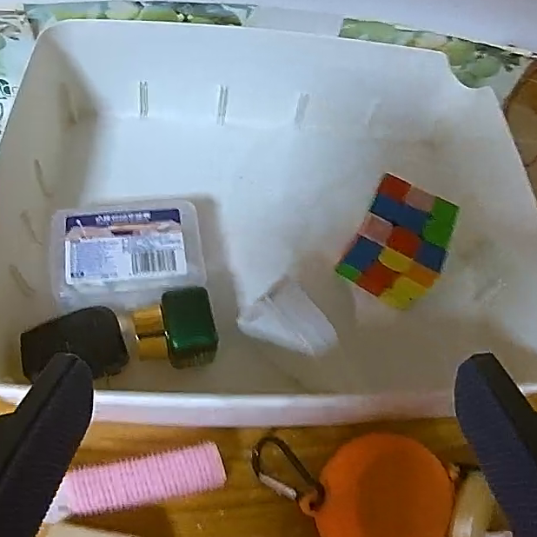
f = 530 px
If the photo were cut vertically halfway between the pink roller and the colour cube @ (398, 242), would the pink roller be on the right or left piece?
Left.
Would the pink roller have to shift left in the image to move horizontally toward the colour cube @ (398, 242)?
No.
